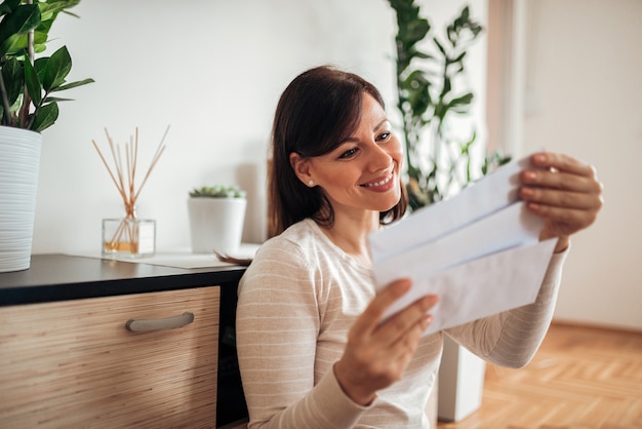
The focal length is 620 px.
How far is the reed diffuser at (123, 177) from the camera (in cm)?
147.9
